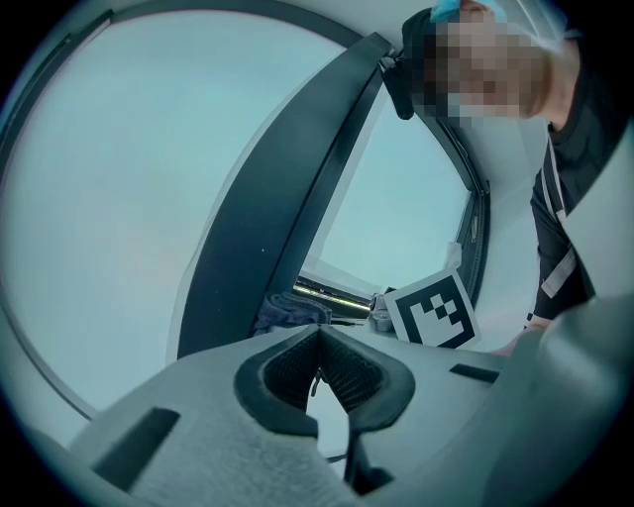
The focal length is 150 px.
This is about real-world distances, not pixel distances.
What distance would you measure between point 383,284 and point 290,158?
509 mm

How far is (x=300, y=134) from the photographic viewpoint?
0.504 ft

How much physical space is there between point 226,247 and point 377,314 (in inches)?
6.47

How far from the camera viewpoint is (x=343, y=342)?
0.079m

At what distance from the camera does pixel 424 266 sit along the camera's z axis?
1.899ft

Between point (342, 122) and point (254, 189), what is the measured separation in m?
0.160

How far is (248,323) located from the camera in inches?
6.06

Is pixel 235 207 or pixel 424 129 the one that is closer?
pixel 235 207

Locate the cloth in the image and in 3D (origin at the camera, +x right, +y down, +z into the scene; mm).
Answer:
(289,311), at (-31, 66, 159)

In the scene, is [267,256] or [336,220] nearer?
[267,256]

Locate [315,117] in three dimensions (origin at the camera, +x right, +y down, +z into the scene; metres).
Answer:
(-0.002, -0.178, 0.158)

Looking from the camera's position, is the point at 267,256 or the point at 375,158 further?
the point at 375,158

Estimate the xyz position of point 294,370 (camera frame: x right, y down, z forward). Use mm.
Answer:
(-13, 70, 74)

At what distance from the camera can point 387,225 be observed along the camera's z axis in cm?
46.8

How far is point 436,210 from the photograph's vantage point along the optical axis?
21.23 inches

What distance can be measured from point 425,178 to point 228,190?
0.672m

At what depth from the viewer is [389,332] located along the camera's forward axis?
4.04 inches

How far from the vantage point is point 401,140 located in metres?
0.420
